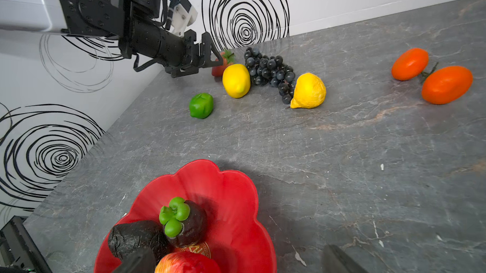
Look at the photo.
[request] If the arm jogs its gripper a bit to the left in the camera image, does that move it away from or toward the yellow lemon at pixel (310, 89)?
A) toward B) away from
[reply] B)
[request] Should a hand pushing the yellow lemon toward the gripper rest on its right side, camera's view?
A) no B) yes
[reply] B)
